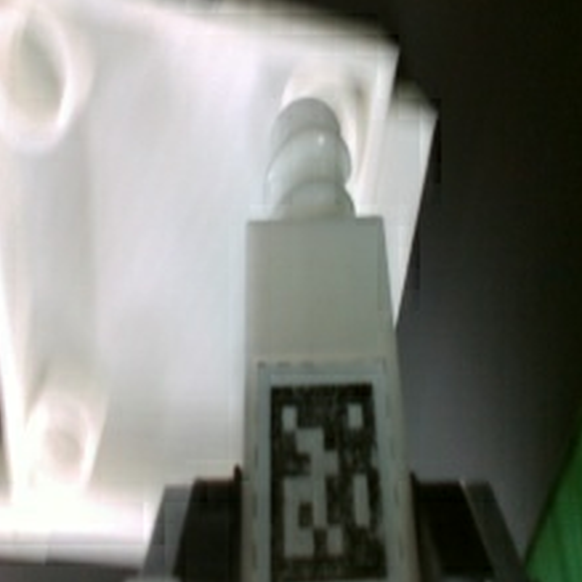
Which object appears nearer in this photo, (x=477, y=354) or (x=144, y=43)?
(x=144, y=43)

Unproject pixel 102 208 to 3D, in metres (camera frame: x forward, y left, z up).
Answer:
(0.210, 0.093, 0.023)

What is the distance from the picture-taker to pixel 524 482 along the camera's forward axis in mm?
298

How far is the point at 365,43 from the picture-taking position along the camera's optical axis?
19.4 cm

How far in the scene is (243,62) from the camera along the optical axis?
193 millimetres

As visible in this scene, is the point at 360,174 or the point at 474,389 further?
the point at 474,389

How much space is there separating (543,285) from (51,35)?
267mm

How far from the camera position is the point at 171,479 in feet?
0.854

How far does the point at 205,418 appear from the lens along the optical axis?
9.98 inches

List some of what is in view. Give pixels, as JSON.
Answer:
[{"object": "held leg", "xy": [320, 338]}]

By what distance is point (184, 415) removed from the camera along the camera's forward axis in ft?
0.825

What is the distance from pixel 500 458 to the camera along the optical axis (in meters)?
0.289

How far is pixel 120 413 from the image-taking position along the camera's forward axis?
24.7cm

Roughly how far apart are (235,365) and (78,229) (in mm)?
91

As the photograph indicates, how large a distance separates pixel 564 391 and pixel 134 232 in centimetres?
27.1

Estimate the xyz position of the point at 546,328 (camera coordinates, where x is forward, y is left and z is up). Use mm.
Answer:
(256, -156, -13)

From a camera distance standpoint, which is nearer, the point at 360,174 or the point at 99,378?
the point at 360,174

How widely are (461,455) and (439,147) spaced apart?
0.133m
